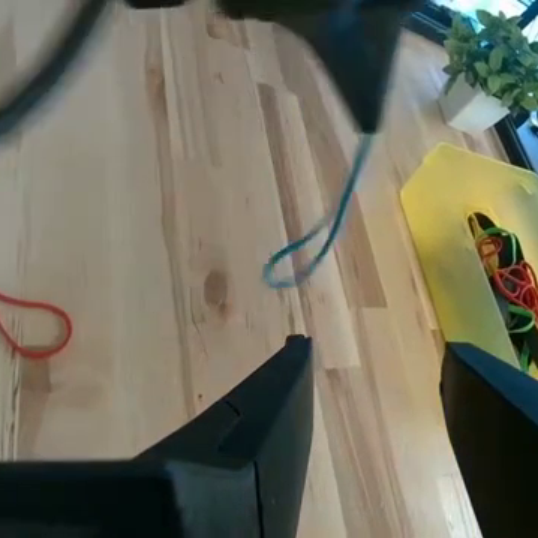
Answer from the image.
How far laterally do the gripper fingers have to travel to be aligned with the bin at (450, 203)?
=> right by 9.0 centimeters
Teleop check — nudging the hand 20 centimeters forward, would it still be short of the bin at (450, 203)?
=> yes
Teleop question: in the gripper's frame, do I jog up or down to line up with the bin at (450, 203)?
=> down
